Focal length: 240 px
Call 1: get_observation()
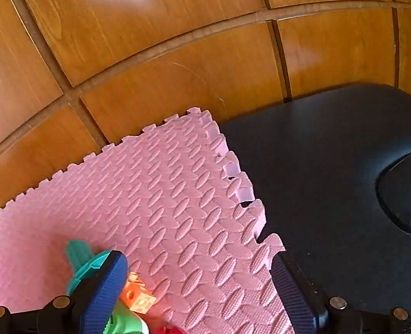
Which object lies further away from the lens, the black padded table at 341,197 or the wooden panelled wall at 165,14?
The wooden panelled wall.

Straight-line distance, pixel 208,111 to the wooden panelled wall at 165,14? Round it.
8 inches.

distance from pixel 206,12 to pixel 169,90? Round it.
6 inches.

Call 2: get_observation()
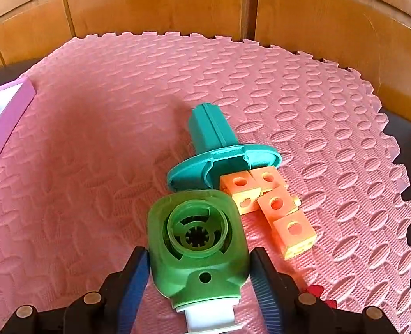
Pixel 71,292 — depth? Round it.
5 inches.

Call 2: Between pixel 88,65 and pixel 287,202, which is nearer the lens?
Pixel 287,202.

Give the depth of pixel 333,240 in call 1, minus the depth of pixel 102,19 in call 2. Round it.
-7 inches.

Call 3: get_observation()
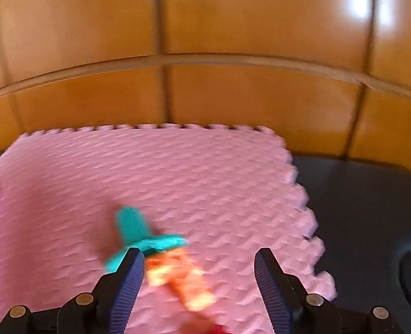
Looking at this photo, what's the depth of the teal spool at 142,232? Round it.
8 inches.

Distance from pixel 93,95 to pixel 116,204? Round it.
10 inches.

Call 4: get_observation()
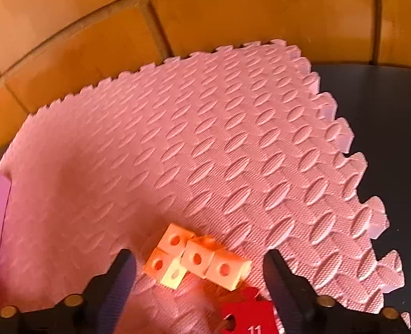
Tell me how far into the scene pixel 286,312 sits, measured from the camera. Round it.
3 inches.

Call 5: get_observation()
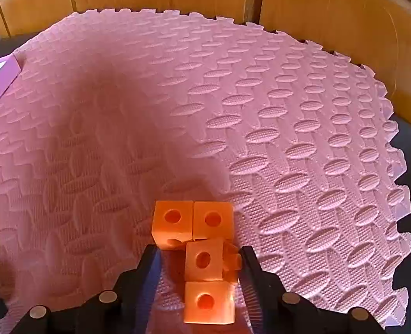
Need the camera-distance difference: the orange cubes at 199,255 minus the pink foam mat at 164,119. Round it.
-3 inches.

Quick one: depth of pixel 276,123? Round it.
7 inches.

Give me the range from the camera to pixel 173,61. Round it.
9 inches.

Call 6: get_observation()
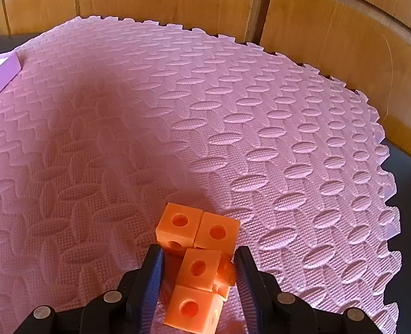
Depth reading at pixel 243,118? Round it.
8 inches.

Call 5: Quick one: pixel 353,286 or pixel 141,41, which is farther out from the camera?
Pixel 141,41.

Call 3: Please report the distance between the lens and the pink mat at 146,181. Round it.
13 inches.

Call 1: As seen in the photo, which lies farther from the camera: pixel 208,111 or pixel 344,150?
Pixel 208,111.

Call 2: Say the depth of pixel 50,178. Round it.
7 inches.

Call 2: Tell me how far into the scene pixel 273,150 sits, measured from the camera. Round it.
6 inches.

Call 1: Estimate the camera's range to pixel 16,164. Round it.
16 inches.

